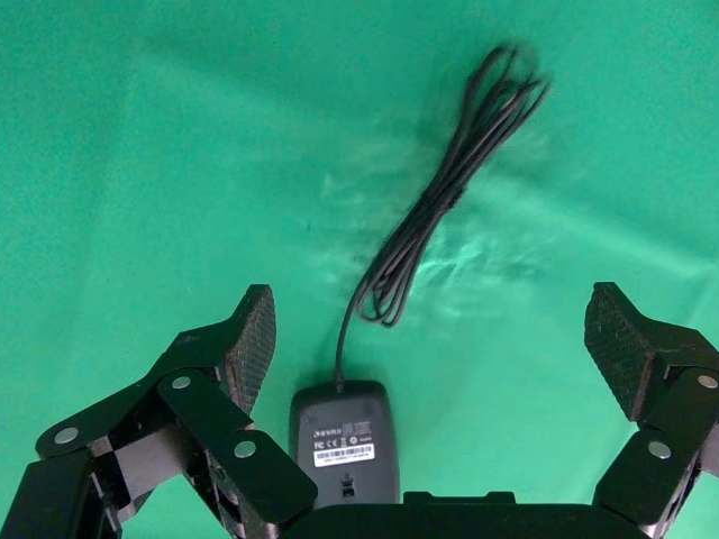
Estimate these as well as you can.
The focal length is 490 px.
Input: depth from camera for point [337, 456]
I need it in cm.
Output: It's 23.9 cm away.
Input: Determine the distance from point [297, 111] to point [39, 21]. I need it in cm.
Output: Straight line: 10.0 cm.
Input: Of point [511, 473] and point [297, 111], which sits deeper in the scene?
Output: That would be point [511, 473].
